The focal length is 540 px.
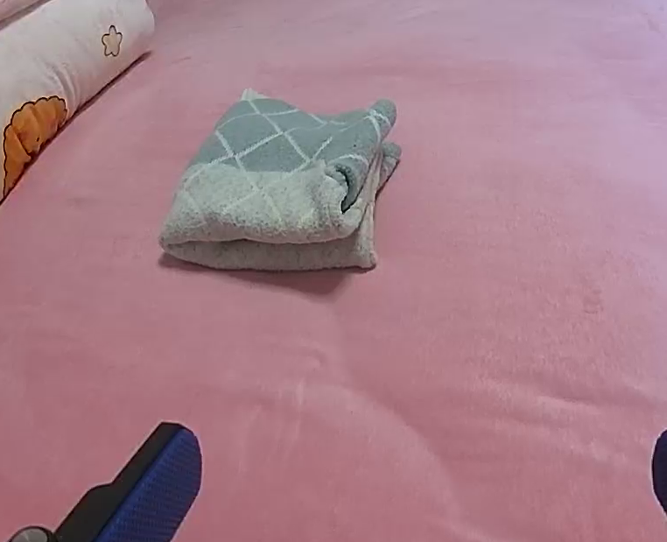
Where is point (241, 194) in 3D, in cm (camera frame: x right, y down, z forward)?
(-9.0, -7.3, 51.2)

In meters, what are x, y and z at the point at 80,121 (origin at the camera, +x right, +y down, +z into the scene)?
(-0.451, -0.257, 0.845)

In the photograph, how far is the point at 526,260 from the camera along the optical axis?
49.3 cm

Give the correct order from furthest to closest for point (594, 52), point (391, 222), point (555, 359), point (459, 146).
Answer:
1. point (594, 52)
2. point (459, 146)
3. point (391, 222)
4. point (555, 359)

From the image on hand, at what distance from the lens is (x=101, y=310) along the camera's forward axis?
1.711 feet

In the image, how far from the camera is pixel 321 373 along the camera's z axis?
17.27 inches

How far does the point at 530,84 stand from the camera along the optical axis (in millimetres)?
751

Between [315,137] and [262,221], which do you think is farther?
[315,137]

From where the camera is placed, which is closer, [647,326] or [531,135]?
[647,326]

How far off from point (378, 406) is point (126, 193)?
1.464 feet

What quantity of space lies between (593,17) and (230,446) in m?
1.076

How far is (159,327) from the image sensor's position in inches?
19.56

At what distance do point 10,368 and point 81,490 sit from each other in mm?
178

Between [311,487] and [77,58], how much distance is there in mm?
787

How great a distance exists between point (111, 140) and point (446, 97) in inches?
20.19

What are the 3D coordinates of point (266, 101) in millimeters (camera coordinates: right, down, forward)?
(-88, -211, 649)

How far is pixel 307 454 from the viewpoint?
38.5 centimetres

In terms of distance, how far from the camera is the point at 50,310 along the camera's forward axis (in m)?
0.533

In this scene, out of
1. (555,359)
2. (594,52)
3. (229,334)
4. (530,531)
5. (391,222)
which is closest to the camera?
(530,531)

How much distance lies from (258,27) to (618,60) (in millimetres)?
716

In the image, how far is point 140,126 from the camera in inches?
31.13

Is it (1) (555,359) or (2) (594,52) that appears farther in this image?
(2) (594,52)

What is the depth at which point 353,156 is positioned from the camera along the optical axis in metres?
0.504
